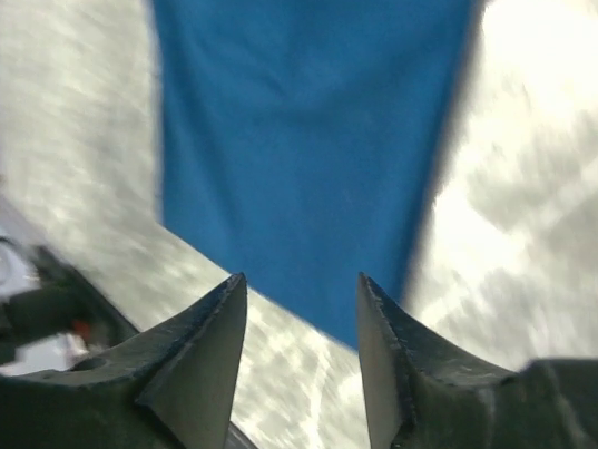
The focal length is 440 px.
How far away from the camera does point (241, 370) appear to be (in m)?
0.34

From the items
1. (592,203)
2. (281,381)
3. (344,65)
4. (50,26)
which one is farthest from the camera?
(50,26)

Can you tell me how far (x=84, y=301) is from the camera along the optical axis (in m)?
0.50

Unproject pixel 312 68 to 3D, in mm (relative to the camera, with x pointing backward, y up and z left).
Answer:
(-225, 80, -7)

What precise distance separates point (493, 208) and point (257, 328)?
0.19m

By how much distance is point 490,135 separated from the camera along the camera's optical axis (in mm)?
184

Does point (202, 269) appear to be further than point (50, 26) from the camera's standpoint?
No

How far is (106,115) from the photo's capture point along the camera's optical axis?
0.40 meters

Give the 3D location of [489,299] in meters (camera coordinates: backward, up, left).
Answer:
(-0.198, -0.034, -0.088)

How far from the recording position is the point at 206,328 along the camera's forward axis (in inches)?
3.90

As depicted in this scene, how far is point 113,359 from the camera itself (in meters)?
0.08

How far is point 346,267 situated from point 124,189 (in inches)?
10.05

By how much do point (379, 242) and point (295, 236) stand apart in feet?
0.19

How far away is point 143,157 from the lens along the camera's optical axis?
0.37m

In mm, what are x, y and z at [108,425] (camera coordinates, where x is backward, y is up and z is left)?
(-54, -25, 24)

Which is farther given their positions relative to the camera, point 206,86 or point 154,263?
point 154,263

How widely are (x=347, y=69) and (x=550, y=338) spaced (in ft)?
0.50

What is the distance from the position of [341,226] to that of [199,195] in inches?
5.17

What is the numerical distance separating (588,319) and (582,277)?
0.02 metres

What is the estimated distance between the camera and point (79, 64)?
1.364 feet

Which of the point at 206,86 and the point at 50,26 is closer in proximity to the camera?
the point at 206,86

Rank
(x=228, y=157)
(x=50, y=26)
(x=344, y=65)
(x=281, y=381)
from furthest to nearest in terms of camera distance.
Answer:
(x=50, y=26)
(x=281, y=381)
(x=228, y=157)
(x=344, y=65)

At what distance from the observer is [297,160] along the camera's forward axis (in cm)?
24.3
